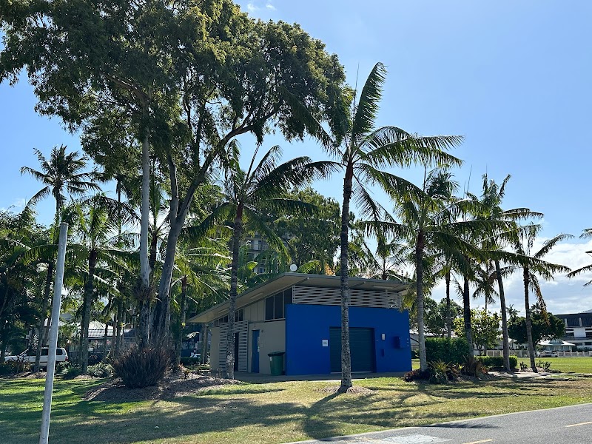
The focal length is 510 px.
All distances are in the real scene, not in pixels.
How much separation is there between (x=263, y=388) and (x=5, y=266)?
23.3 m

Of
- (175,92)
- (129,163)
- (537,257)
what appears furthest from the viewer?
(537,257)

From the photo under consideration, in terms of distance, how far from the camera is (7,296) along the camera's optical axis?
114ft

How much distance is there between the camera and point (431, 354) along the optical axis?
30016 millimetres

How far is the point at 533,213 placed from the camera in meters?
26.6

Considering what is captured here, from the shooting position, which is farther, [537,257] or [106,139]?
[537,257]

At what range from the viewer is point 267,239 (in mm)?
24312

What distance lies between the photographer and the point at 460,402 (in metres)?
14.1

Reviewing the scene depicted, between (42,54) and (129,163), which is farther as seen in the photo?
(129,163)

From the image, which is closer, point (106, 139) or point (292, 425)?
point (292, 425)

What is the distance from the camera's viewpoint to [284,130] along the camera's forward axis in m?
22.3

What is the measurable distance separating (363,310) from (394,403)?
12704mm

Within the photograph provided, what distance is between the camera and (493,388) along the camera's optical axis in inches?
736

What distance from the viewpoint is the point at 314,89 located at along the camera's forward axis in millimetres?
20016

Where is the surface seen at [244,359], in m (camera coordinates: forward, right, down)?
(29.16, -2.91, 7.78)

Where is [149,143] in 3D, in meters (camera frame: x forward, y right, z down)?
(19.80, -5.65, -3.03)

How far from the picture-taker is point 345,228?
18.2 m

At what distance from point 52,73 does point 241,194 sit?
8.43 metres

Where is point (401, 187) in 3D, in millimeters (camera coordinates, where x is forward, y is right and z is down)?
(17922, 3672, -1198)

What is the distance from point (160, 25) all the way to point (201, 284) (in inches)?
731

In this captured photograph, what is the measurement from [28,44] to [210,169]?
27.8 feet

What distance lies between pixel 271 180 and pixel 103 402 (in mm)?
9913

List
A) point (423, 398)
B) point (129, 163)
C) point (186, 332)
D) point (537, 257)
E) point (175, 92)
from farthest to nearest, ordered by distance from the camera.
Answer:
point (186, 332) > point (537, 257) > point (129, 163) > point (175, 92) > point (423, 398)
